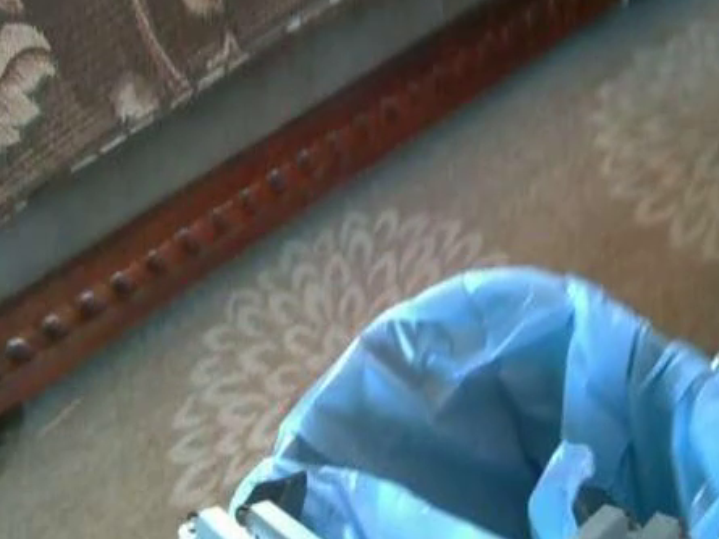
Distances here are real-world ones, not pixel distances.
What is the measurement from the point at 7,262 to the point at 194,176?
20.0cm

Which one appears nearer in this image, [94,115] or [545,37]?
[94,115]

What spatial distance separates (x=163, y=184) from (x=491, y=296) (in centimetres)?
45.5

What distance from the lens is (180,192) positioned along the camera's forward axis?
24.85 inches

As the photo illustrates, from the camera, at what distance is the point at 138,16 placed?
46.8 cm

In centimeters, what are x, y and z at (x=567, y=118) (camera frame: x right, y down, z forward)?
(31.8, -17.2, 78.6)

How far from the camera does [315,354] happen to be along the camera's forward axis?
2.162 ft

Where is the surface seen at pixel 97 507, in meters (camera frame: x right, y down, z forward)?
(-0.300, 0.206, 0.615)

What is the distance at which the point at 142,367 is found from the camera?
72.9cm

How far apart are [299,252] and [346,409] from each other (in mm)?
514

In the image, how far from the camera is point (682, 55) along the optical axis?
0.798m

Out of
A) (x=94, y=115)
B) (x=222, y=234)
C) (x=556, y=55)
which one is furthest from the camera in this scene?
(x=556, y=55)

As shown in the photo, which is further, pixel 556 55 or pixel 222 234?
pixel 556 55

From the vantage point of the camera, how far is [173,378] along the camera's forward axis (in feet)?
2.303

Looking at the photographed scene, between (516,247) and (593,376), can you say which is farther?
(516,247)

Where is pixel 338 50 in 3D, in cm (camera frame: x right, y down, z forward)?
(-2.3, -19.6, 64.9)

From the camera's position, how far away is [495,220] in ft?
2.318

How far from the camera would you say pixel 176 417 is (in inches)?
26.03

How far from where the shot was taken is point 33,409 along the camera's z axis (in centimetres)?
74.1

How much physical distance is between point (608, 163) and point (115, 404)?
704 mm

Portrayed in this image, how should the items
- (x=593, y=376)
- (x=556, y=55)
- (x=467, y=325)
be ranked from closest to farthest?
1. (x=593, y=376)
2. (x=467, y=325)
3. (x=556, y=55)

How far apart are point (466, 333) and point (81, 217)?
0.479 m

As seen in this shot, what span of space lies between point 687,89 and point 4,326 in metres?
0.913
